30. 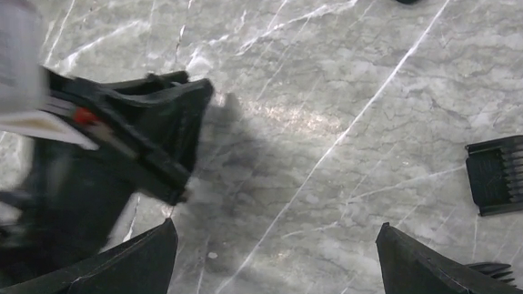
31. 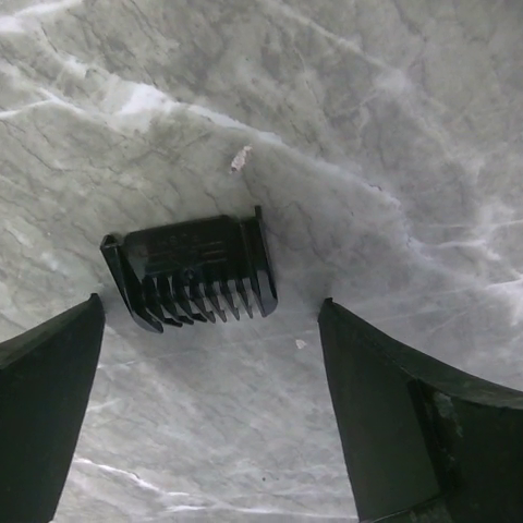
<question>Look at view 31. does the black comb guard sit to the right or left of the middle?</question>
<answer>left</answer>
